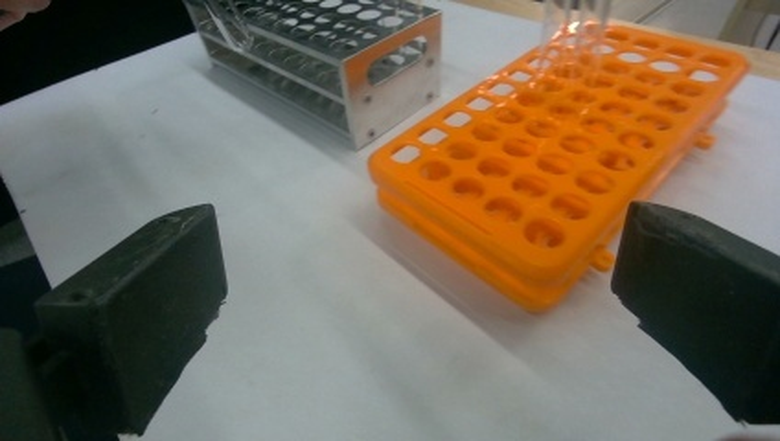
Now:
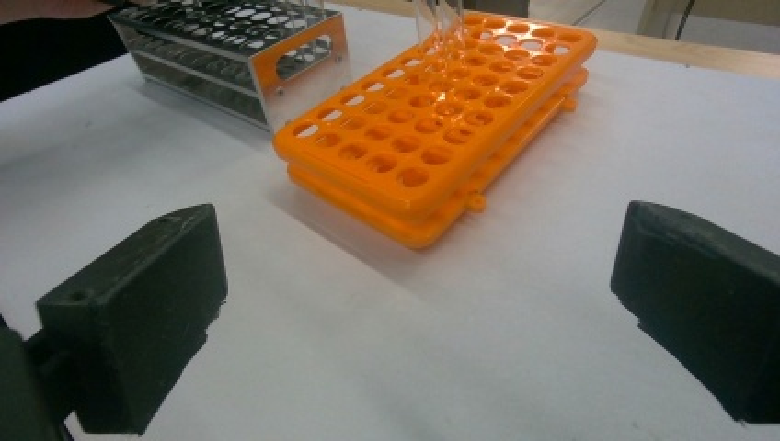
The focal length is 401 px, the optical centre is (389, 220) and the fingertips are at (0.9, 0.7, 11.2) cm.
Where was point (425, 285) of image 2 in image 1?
[541, 356]
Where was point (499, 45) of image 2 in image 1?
[625, 62]
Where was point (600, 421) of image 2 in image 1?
out of view
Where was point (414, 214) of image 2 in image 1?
[546, 280]
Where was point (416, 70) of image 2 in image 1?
[528, 87]
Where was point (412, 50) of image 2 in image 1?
[521, 60]
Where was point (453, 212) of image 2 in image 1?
[580, 272]
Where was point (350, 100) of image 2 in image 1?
[452, 117]
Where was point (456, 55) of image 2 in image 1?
[573, 72]
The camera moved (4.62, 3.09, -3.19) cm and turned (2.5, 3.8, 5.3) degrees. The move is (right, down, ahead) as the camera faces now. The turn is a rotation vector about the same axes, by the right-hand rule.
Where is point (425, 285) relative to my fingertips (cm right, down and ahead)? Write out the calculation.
Same point in image 1: (541, 356)
Lens distortion: small
Without the rotation = (541, 356) rotated by (-2.5, -3.8, -5.3) degrees = (526, 359)
Disparity in x = 526 − 425 = 101 px
Pixels from centre = 526 − 389 = 137 px
Depth = (focal length × move right − pixels from centre × move ahead) ÷ disparity = (401 × 4.62 − 137 × (-3.19)) ÷ 101 = (1852.62 − (-437.03)) ÷ 101 = 2289.65 ÷ 101 = 22.7 cm
Right of the camera = (x − centre x) × depth ÷ focal length = (425 − 389) × 22.7 ÷ 401 = 2.0 cm
Down from the camera = (y − centre y) × depth ÷ focal length = (285 − 220) × 22.7 ÷ 401 = 3.7 cm
Offset = (right, down, depth) − fingertips = (2.0, 3.7, 22.7) − (0.9, 0.7, 11.2) = (1.1, 3.0, 11.5) cm
Between the fingers? no
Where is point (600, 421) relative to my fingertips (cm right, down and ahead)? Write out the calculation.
Same point in image 1: out of view, so can't triangulate
Depth by eye ≈ 16.7 cm
Right of the camera ≈ 8.9 cm
Down from the camera ≈ 8.5 cm
Offset = (right, down, depth) − fingertips = (8.9, 8.5, 16.7) − (0.9, 0.7, 11.2) = (8.0, 7.8, 5.5) cm
Between the fingers? no
